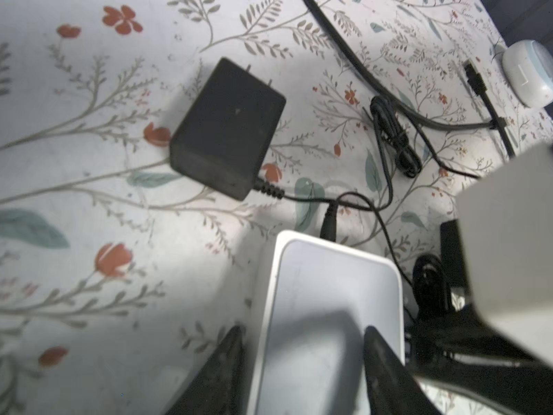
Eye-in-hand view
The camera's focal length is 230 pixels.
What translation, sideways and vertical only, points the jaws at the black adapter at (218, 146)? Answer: 1.3 inches to the left, then 2.6 inches up
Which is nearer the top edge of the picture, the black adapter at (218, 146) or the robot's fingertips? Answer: the black adapter at (218, 146)
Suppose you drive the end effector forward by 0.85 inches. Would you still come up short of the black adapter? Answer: yes
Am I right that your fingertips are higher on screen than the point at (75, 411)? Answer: yes
